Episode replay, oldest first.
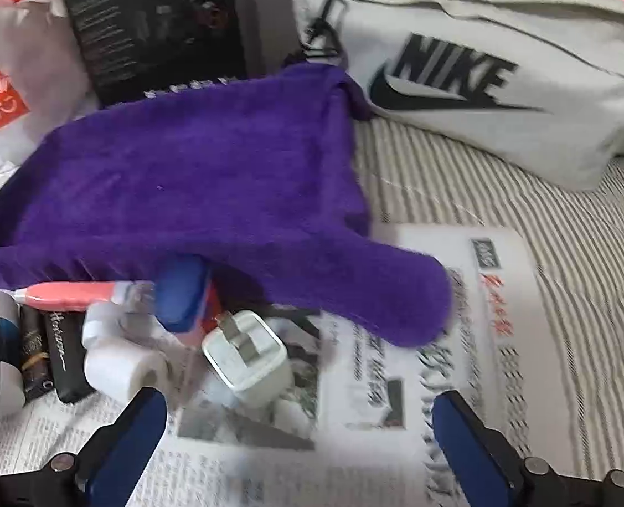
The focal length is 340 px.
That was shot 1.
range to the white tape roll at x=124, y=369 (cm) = 11.4
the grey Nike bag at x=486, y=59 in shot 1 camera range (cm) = 18.8
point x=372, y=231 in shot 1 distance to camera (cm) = 19.0
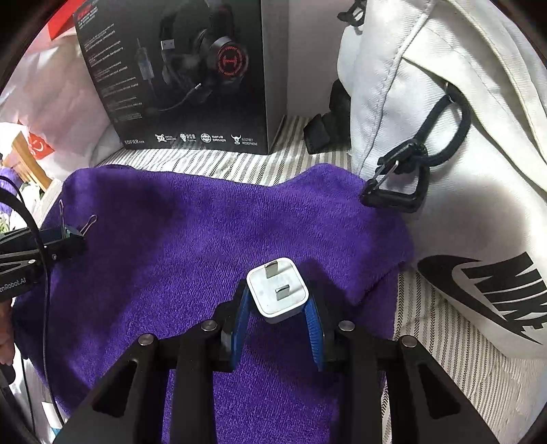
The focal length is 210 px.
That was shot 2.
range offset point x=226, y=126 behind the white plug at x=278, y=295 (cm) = 7.6
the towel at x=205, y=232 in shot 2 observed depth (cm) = 14.3
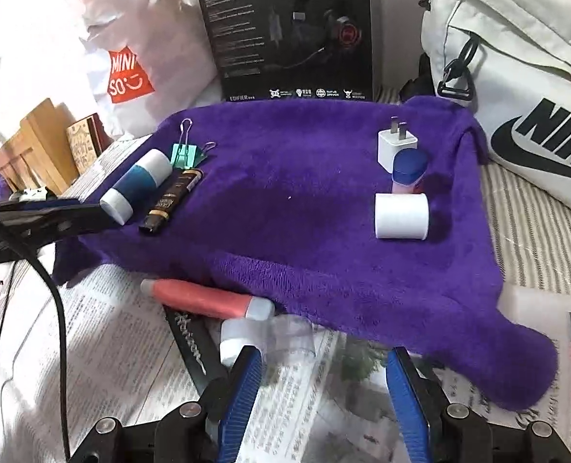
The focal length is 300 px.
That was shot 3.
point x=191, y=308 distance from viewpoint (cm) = 16.2
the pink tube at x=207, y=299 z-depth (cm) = 16.1
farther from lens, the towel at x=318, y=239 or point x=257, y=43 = point x=257, y=43
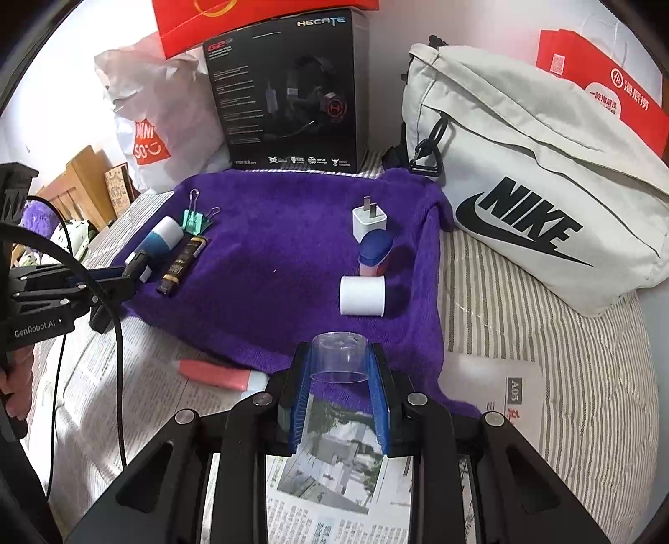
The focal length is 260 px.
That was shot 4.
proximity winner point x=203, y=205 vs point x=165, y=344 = point x=165, y=344
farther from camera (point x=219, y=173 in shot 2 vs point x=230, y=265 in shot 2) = point x=219, y=173 in shot 2
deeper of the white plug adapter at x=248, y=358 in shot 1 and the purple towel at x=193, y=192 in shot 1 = purple towel
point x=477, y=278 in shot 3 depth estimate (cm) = 11.5
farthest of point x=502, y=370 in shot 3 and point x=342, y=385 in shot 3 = point x=342, y=385 in shot 3
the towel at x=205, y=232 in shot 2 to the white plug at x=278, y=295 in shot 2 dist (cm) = 7.5
